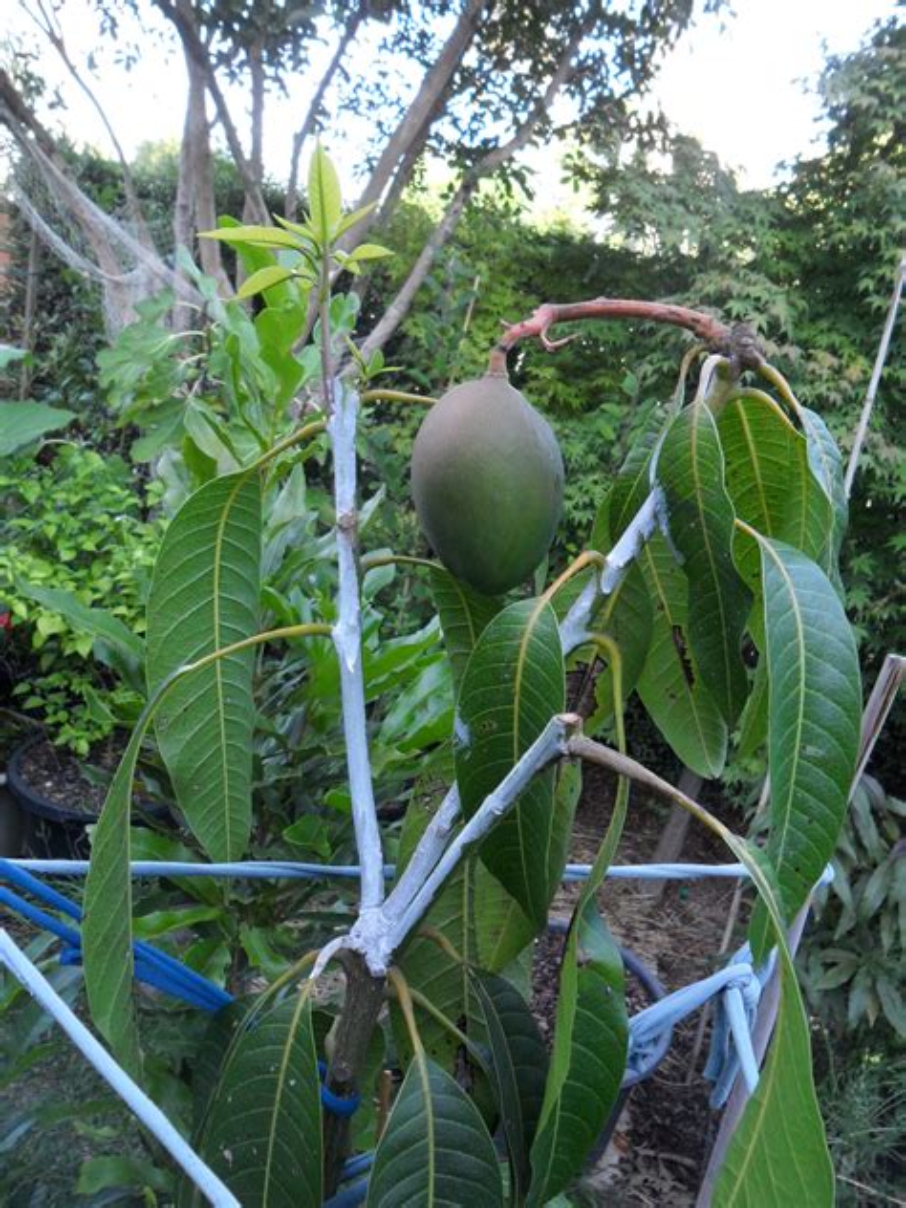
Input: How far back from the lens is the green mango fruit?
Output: approximately 0.756 m
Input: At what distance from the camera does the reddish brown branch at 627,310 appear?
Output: approximately 0.731 m
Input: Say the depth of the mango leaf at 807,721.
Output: approximately 0.718 m
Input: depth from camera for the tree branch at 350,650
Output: approximately 0.805 m
